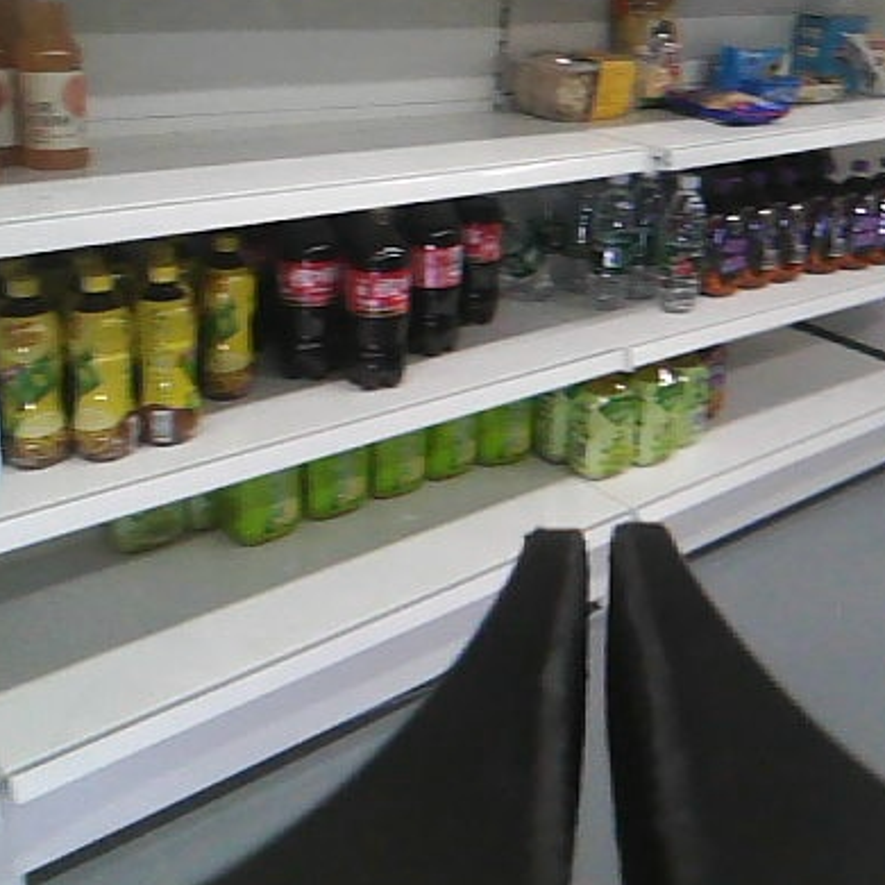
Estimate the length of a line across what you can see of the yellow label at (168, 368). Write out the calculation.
True size ≈ 11.9 cm
Edges: (165, 301), (170, 406)
Size in the image = √((170 - 165)² + (406 - 301)²) = 105 px
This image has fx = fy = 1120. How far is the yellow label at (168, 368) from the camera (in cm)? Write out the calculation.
Depth = focal length × true size / size in the image = 1120 × 11.9 / 105 = 126.9 cm
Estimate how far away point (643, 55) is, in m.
1.868
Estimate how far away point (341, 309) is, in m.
1.445
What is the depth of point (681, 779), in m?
0.073
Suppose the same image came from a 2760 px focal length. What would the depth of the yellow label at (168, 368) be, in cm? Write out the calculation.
Depth = focal length × true size / size in the image = 2760 × 11.9 / 105 = 312.8 cm
